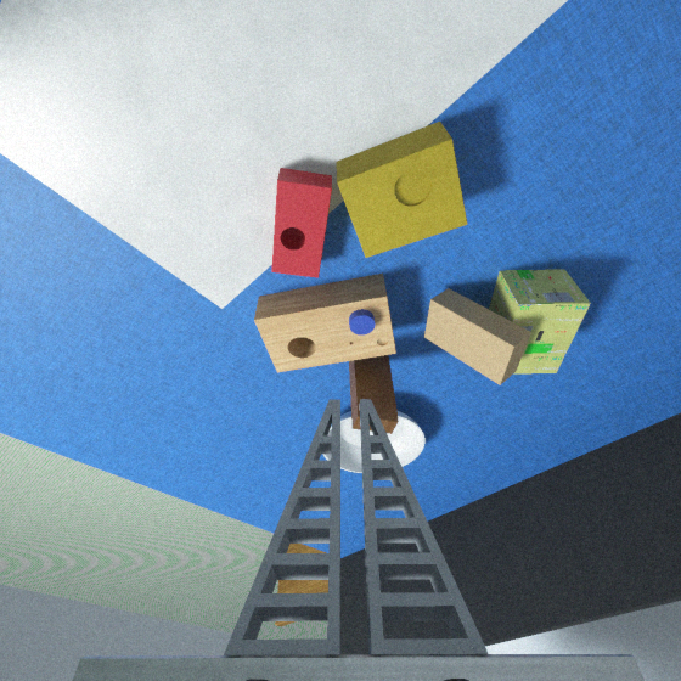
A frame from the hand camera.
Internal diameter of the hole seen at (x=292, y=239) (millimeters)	23
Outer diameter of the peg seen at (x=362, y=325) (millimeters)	26
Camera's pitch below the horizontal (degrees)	48
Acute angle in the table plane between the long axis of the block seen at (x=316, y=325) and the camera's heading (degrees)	80
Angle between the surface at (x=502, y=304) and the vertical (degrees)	0
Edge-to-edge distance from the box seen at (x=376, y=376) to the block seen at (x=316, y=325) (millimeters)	13
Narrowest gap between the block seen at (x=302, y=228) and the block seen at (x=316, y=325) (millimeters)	28
